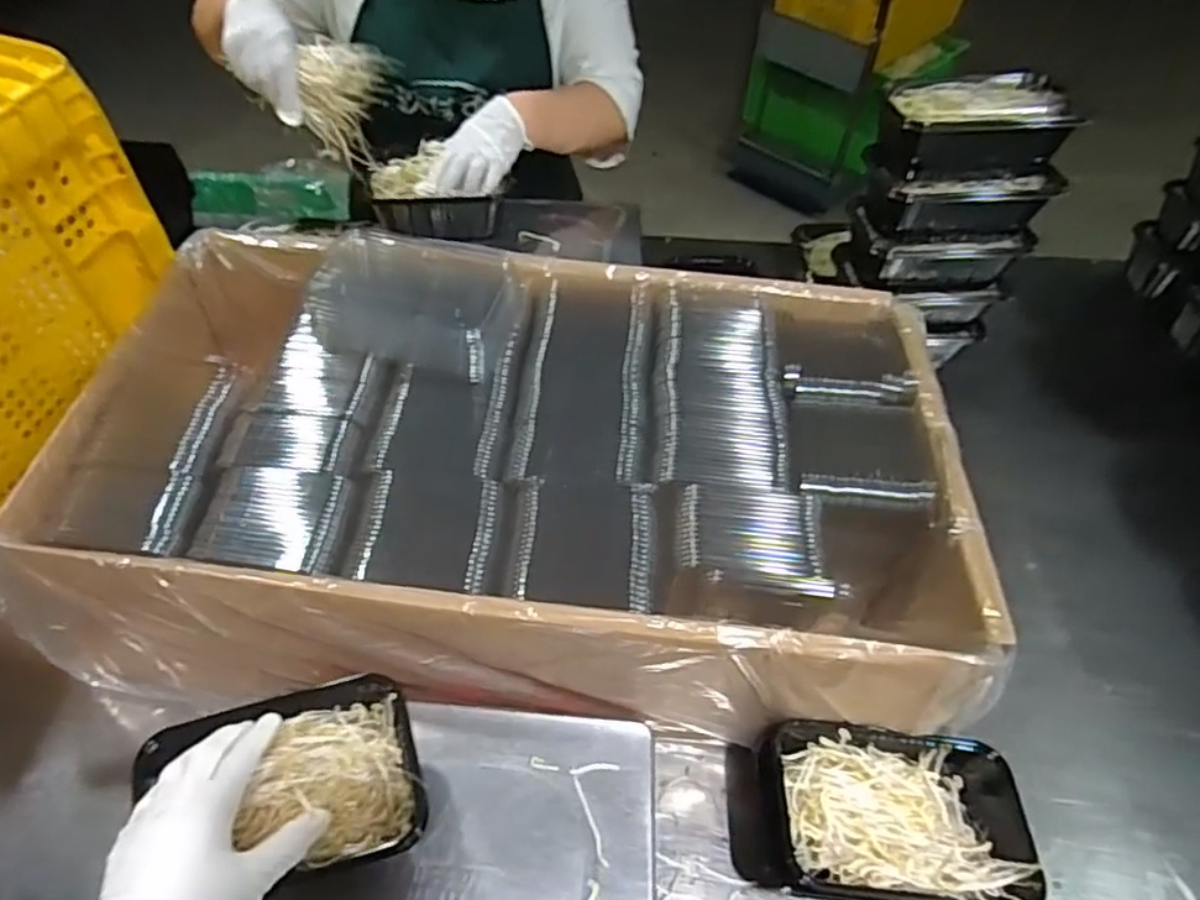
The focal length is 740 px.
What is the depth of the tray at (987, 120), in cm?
77.0
